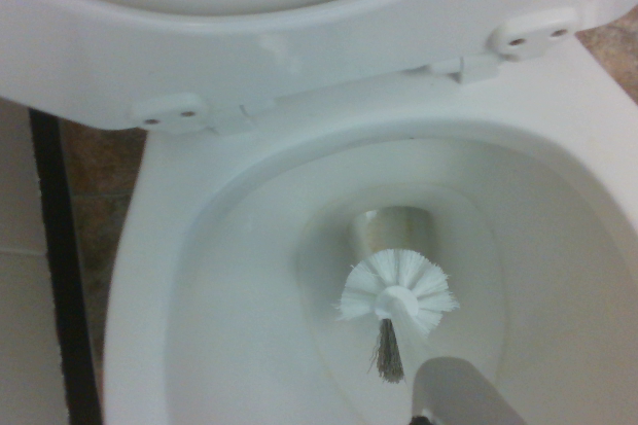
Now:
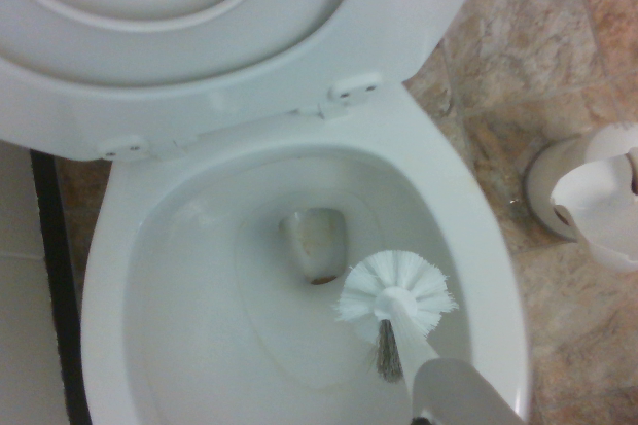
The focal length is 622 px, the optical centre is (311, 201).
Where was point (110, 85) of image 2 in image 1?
[165, 6]
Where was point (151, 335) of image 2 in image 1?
[193, 377]
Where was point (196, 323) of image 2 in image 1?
[247, 356]
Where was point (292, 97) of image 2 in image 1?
[436, 41]
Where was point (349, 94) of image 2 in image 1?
[524, 40]
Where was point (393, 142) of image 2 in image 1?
[566, 118]
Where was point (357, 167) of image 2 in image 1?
[481, 154]
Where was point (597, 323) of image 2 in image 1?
out of view
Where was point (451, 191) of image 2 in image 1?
out of view
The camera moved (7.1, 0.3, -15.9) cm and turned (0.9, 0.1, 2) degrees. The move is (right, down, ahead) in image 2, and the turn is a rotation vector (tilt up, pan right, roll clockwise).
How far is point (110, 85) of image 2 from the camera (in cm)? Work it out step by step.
Match in image 1: (165, 6)
Lens distortion: small
Without the rotation = (165, 6) rotated by (-0.9, -0.1, -2) degrees = (158, 22)
Parallax in y = 22 − 85 = -63 px
Pixels from centre = 22 − 201 = -179 px
Depth = (focal length × move down − pixels from centre × move ahead) ÷ parallax = (622 × 0.3 − (-179) × (-15.9)) ÷ (-63) = (186.6 − 2846.1) ÷ (-63) = -2659.5 ÷ (-63) = 42.2 cm
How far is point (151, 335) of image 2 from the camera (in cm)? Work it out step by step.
Match in image 1: (193, 377)
Lens distortion: small
Without the rotation = (193, 377) rotated by (-0.9, -0.1, -2) degrees = (198, 392)
Parallax in y = 392 − 335 = 57 px
Pixels from centre = 392 − 201 = 191 px
Depth = (focal length × move down − pixels from centre × move ahead) ÷ parallax = (622 × 0.3 − 191 × (-15.9)) ÷ 57 = (186.6 − (-3036.9)) ÷ 57 = 3223.5 ÷ 57 = 56.6 cm
